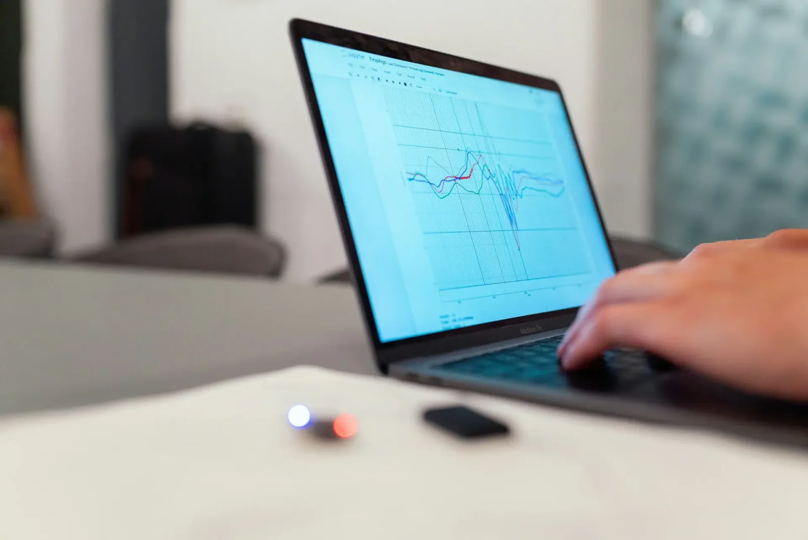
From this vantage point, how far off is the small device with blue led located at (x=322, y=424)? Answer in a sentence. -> That's 17.1 inches.
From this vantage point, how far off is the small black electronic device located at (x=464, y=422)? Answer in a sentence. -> That's 16.9 inches.
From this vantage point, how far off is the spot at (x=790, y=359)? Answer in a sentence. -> That's 17.3 inches.
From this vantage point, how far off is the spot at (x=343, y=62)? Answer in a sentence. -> That's 23.9 inches.
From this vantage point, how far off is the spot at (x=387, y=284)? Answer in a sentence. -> That's 22.7 inches.
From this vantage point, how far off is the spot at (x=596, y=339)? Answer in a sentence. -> That's 20.0 inches.
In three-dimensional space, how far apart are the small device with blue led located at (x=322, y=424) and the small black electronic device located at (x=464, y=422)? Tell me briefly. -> Best guess: 2.8 inches.
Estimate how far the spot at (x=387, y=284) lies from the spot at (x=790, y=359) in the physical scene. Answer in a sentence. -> That's roughly 9.8 inches.
